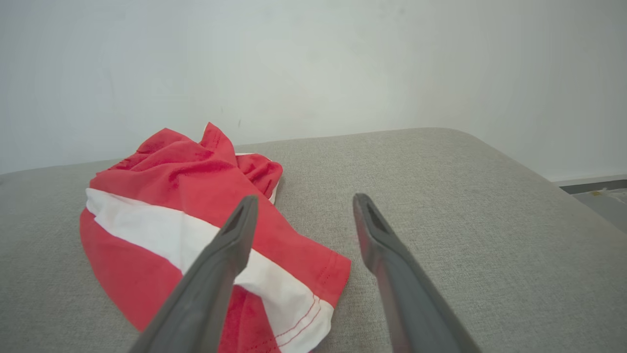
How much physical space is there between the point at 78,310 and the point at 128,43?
556 millimetres

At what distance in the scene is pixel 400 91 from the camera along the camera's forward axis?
575 millimetres

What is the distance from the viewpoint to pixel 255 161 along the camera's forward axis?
0.964ft

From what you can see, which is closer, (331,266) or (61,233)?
(331,266)

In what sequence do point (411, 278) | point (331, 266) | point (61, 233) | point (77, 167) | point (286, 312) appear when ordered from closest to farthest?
point (411, 278) → point (286, 312) → point (331, 266) → point (61, 233) → point (77, 167)

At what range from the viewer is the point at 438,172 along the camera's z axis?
1.034ft

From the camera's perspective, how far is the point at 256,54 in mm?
517

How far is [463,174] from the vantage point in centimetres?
31.1

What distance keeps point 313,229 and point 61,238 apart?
0.274 metres

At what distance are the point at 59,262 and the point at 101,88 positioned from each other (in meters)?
0.502

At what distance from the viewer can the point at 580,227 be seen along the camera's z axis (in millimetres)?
224

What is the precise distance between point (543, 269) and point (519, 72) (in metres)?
0.607

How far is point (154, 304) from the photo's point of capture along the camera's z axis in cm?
17.5

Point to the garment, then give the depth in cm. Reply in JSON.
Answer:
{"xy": [166, 206], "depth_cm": 22.2}

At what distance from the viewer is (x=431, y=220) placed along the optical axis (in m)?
0.241

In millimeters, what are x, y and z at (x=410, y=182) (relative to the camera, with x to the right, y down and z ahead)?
(118, -15, 296)

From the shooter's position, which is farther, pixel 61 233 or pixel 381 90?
pixel 381 90

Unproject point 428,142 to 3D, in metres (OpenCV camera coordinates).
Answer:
(0.194, -0.089, 0.407)
